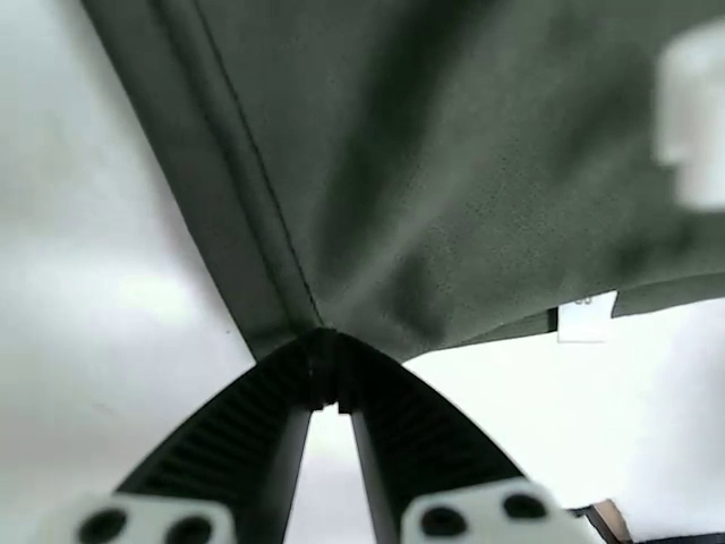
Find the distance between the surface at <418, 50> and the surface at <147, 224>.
About 0.074 m, straight-line.

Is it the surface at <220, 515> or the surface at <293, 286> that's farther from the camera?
I'd go with the surface at <293, 286>.

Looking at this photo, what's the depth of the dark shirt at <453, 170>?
The camera is 0.118 m from the dark shirt at <453, 170>.

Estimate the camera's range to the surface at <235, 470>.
Maybe 0.085 m.

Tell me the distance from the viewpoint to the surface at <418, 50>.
That's 0.106 m.

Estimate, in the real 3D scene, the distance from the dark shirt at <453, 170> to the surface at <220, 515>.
That's roughly 0.084 m.

